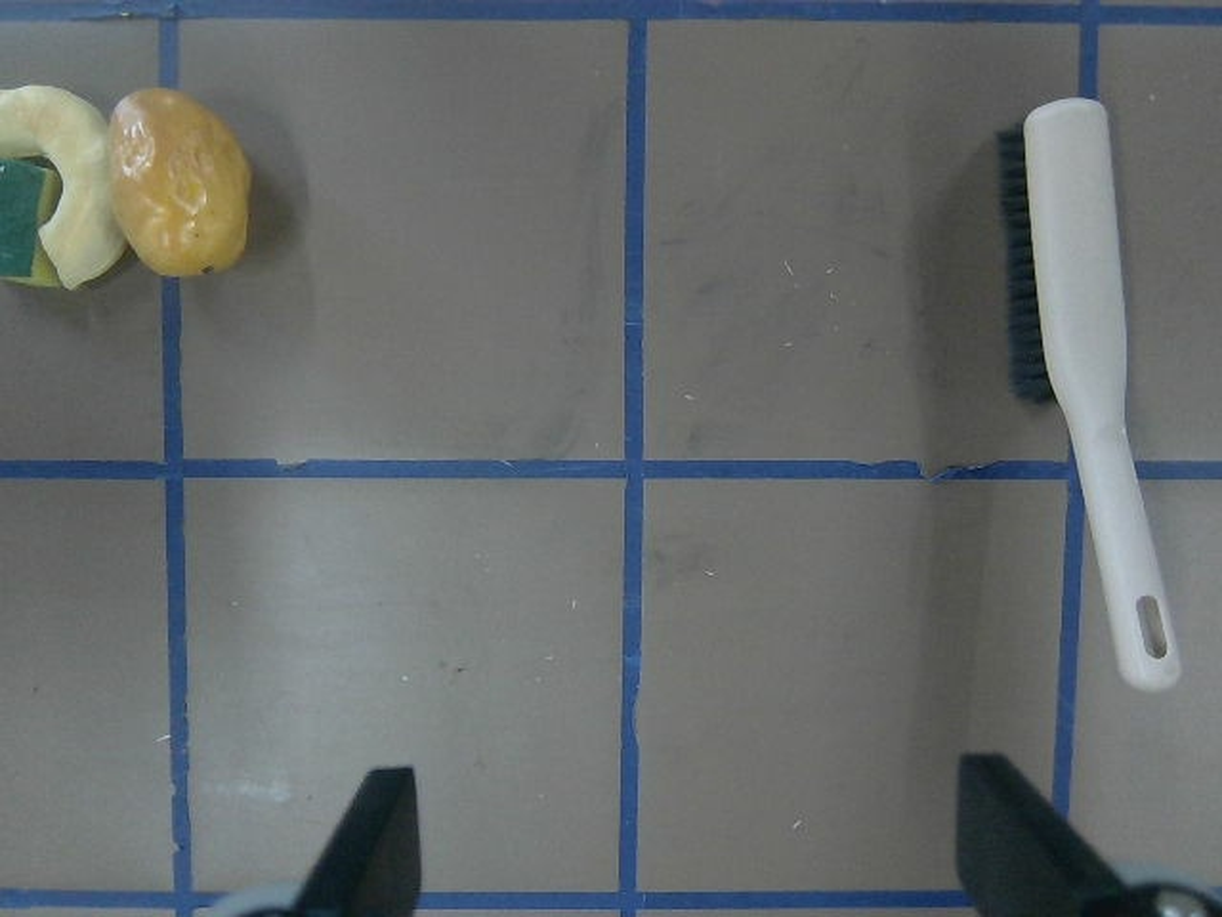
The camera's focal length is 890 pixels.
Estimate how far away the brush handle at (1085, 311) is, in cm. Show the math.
True span ≈ 26.6 cm
Opposite edges: (1057, 102), (1135, 684)
Span in the image = √((1135 - 1057)² + (684 - 102)²) = 587 px
Distance from the camera = focal length · true span / span in the image = 890 · 26.6 / 587 = 40.3 cm
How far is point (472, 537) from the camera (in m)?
0.472
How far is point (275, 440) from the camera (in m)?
0.469
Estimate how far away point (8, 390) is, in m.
0.468
